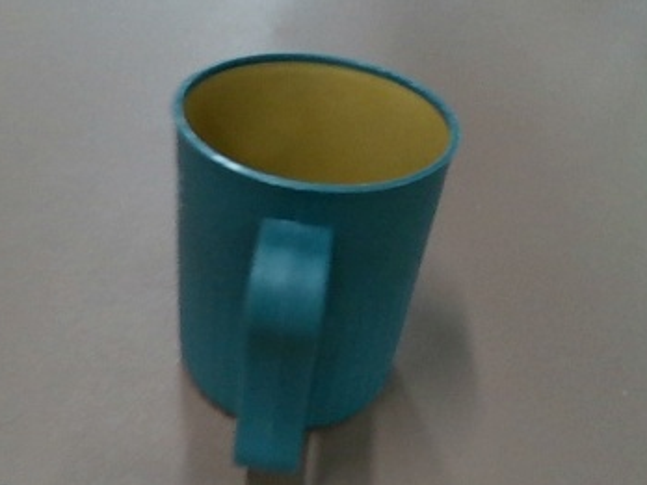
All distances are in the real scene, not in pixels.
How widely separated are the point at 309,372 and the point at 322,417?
0.06 meters

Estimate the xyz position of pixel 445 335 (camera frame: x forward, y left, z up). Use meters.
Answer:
(0.275, -0.045, -0.035)

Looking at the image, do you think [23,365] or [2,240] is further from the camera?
[2,240]

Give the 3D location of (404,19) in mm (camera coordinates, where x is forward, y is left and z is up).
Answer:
(552, -61, 170)

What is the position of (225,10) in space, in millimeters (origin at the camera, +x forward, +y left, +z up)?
(525, 73, 172)

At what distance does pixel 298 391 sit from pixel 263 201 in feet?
0.16

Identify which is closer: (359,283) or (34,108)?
(359,283)

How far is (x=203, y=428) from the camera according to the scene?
8.90 inches

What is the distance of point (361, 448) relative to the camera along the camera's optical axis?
22.8cm

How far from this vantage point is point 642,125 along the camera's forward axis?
1.468 feet

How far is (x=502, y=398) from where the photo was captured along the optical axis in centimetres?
25.4

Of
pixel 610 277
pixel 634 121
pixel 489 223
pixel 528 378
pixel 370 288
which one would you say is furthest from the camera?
pixel 634 121

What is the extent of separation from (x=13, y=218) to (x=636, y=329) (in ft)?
0.85

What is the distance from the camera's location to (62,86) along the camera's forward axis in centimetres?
40.0

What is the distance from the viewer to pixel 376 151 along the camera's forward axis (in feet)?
0.78

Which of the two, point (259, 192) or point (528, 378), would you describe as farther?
point (528, 378)

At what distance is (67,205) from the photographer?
310 mm

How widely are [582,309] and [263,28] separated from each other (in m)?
0.31

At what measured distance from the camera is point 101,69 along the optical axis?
1.384ft

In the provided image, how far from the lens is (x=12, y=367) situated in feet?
0.77

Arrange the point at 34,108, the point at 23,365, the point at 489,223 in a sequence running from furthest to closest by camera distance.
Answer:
1. the point at 34,108
2. the point at 489,223
3. the point at 23,365

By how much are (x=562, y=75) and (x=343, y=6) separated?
0.572 feet

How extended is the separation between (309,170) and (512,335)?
0.336 ft
